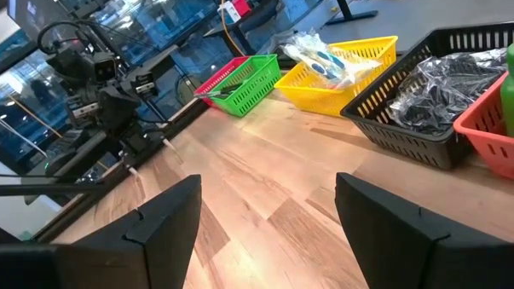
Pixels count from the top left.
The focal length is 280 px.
1. By how much, and which way, is the black bin at x=446, y=79 off to the side of the gripper? Answer in a sentence.
The TCP must translate sideways to align with the black bin at x=446, y=79, by 18.2 cm to the right.
2. Can you tell how far the black bin at x=446, y=79 is from the camera? Answer in a sentence.
The depth at the black bin at x=446, y=79 is 26.3 cm.
3. up or down, tool frame, gripper line to the black bin at x=446, y=79, how far
Answer in a sentence.
Viewed through the wrist-mounted camera, the black bin at x=446, y=79 is displaced vertically from the gripper's boresight by 1.4 cm up.
